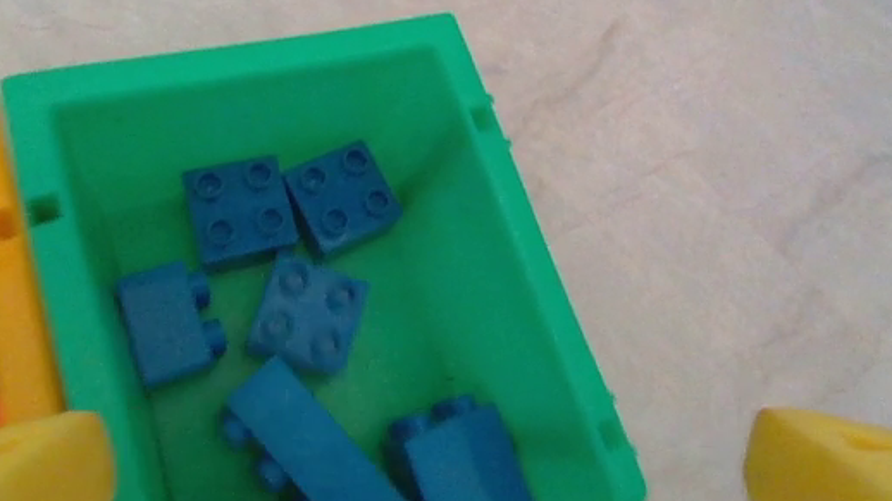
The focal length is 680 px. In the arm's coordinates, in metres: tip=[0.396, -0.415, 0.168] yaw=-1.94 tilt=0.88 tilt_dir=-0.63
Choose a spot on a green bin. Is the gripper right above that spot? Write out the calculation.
Green bin: pixel (526, 295)
Spot straight below the gripper: (307, 458)
Error right in the picture ~ 0.050 m
Error up in the picture ~ 0.040 m
Picture right, in the arm's axes = (cos(yaw), sin(yaw)) = (cos(-1.94), sin(-1.94)) = (-0.361, -0.933)
Picture up, in the arm's axes = (-sin(yaw), cos(yaw)) = (0.933, -0.361)
Move = error right * picture right + error up * picture up = 0.050 * (-0.361, -0.933) + 0.040 * (0.933, -0.361) = (0.019, -0.061) m
Goal = tip + move = (0.396, -0.415) + (0.019, -0.061) = (0.415, -0.476) m
Length of the move = sqrt(0.019**2 + (-0.061)**2) = 0.064 m
Lined up (within 0.02 m)? 0.064 >= 0.02, so no
